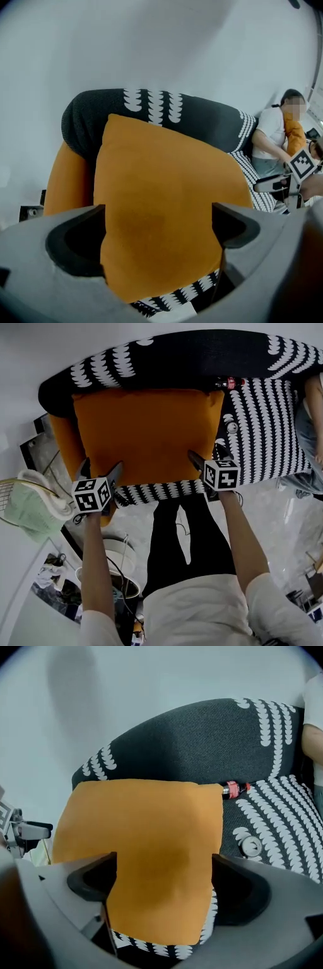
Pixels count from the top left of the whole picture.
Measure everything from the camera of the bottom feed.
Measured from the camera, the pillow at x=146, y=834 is 16.4 centimetres away.
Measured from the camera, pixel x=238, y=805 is 27.0 centimetres away.
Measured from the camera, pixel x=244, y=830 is 21.2 centimetres away.
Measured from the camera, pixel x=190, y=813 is 17.7 centimetres away.
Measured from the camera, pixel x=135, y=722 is 24.5 centimetres away.
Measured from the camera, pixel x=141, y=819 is 18.1 centimetres away.
